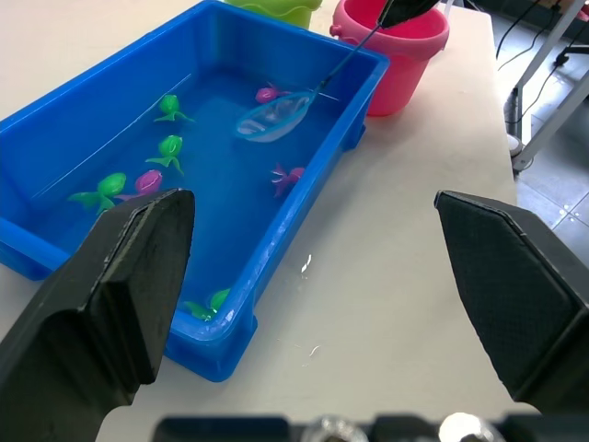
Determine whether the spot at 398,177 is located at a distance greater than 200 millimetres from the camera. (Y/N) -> Y
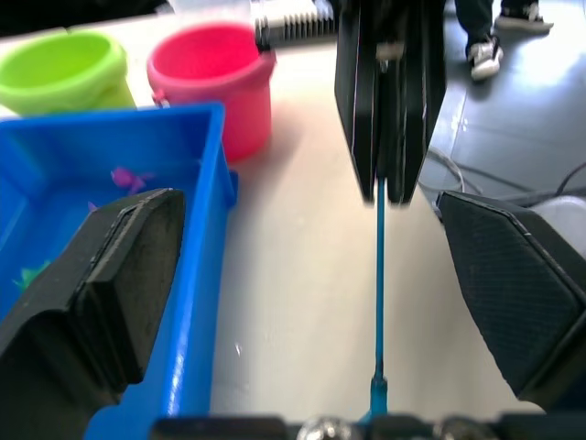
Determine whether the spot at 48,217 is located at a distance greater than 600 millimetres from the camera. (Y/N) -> N
